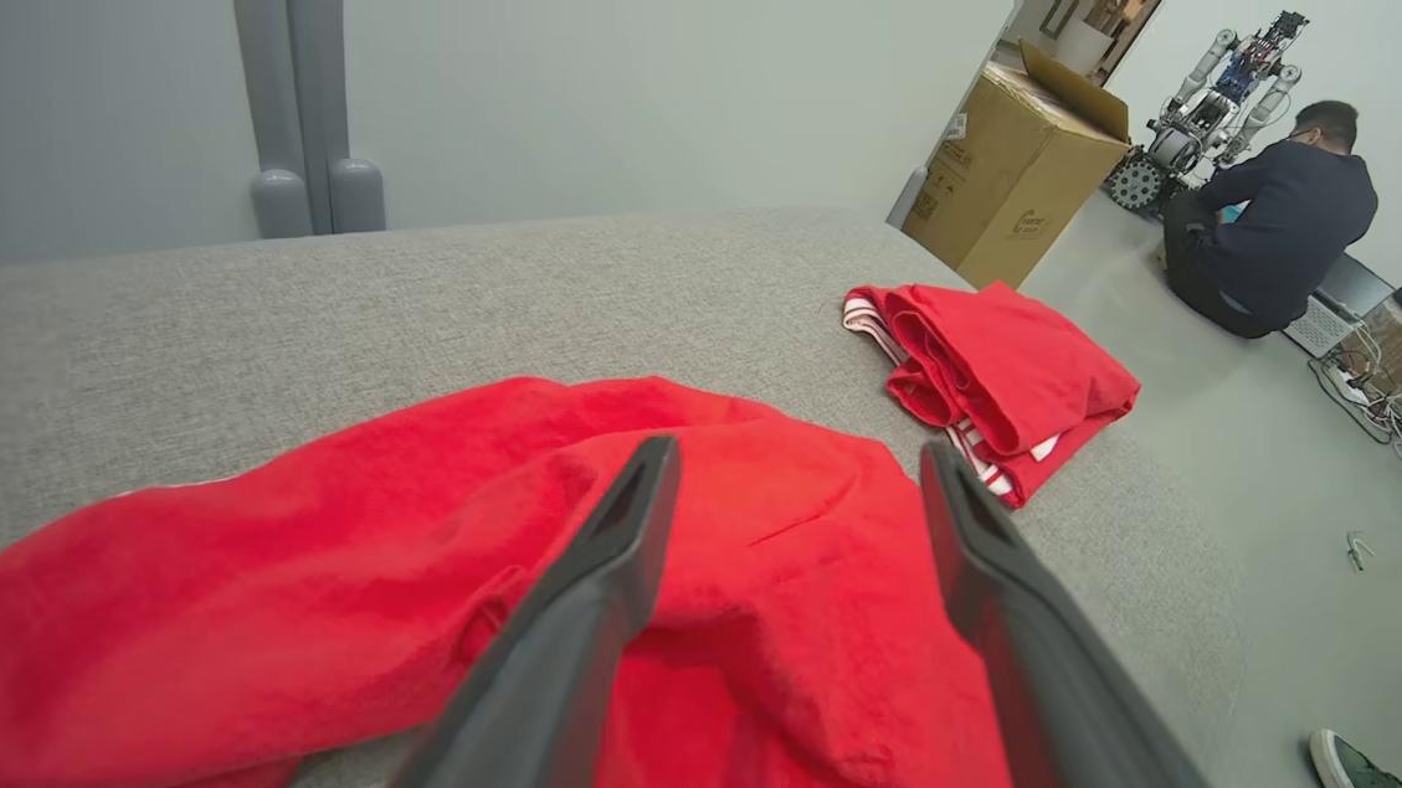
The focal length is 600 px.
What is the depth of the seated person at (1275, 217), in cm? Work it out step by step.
True span ≈ 40.4 cm
Endpoints: (1239, 164), (1320, 284)
Span in the image = √((1320 − 1239)² + (284 − 164)²) = 145 px
Distance from the camera = focal length × true span ÷ span in the image = 600 × 40.4 ÷ 145 = 167.2 cm
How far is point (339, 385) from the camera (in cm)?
20.2
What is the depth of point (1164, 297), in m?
1.77
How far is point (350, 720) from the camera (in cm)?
12.1
